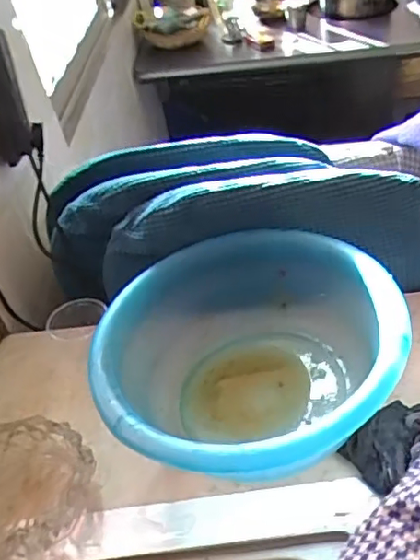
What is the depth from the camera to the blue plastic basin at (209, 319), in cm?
60.7
